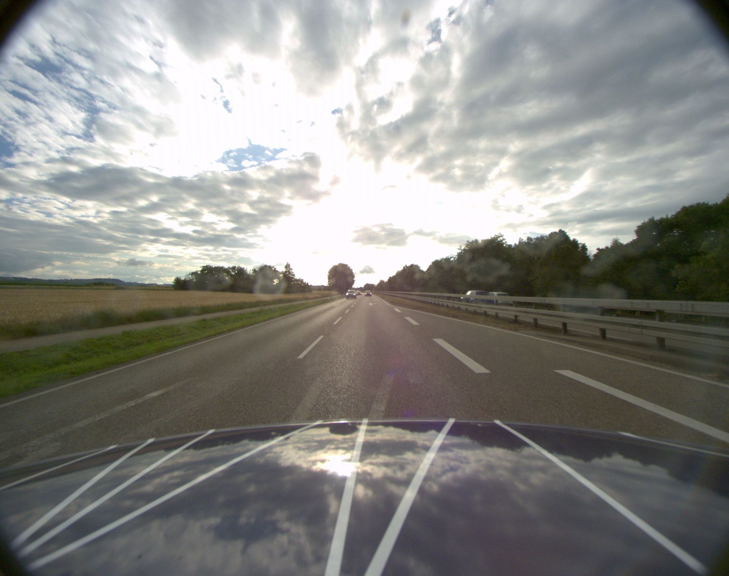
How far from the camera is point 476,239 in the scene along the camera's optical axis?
41521 millimetres

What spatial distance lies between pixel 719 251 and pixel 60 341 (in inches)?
1669

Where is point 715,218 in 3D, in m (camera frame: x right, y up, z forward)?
(36.21, 7.50, 26.50)

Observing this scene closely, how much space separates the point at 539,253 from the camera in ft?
172

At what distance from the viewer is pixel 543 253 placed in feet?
164

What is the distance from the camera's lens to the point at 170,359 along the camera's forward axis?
6.63m

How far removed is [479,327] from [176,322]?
18.9 metres

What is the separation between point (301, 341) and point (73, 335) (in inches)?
487

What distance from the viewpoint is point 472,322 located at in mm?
11836

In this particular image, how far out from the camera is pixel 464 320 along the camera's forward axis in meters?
12.6

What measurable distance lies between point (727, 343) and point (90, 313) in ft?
78.5

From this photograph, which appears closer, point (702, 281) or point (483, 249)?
point (702, 281)

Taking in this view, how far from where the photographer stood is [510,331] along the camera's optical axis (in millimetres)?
9234

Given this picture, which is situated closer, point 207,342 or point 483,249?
point 207,342

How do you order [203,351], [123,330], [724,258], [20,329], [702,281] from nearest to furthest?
[203,351] < [20,329] < [123,330] < [724,258] < [702,281]

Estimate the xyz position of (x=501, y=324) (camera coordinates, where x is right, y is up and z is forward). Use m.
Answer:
(5.82, -1.46, 10.97)

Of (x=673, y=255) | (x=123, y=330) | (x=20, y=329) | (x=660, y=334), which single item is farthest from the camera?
(x=673, y=255)

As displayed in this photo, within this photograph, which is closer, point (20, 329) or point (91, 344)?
point (91, 344)

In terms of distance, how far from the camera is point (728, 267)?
2019cm

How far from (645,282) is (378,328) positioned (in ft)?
117

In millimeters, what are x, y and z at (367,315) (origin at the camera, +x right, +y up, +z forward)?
(97, -1563, 16584)

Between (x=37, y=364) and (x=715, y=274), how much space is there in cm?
4036

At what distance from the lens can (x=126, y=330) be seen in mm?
14022
